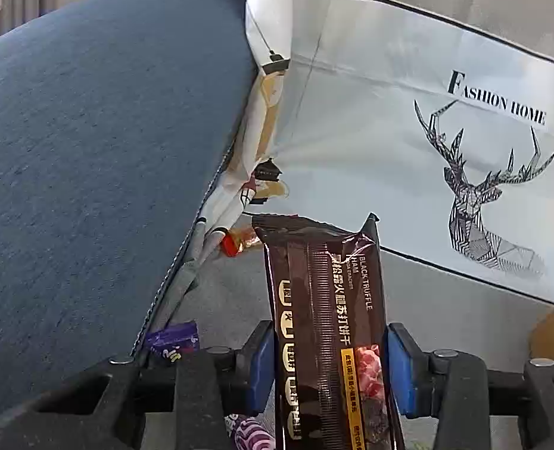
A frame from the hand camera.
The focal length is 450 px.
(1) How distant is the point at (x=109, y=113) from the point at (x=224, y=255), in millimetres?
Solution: 180 mm
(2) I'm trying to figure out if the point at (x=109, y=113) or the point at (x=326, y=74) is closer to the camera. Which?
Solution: the point at (x=109, y=113)
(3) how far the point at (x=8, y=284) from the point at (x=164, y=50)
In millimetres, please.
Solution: 207 mm
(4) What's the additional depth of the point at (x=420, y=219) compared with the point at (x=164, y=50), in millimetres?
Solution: 169 mm
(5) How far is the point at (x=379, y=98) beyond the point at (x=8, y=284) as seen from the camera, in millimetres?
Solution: 342 mm
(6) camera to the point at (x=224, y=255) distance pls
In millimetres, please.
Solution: 369 mm
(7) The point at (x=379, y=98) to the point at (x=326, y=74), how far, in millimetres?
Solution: 67 mm
